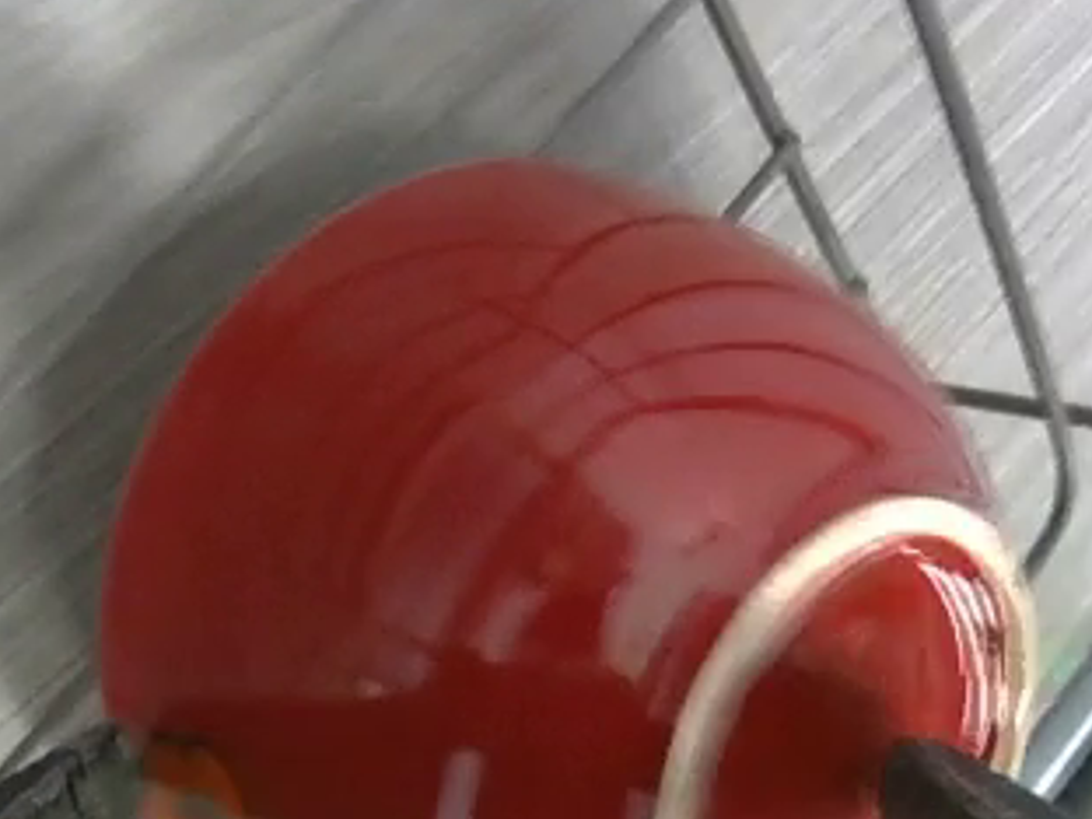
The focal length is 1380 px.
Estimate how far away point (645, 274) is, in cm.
14.7
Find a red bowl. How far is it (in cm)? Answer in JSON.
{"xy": [544, 575], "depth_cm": 12.9}
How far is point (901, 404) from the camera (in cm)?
15.3
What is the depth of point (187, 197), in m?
0.170
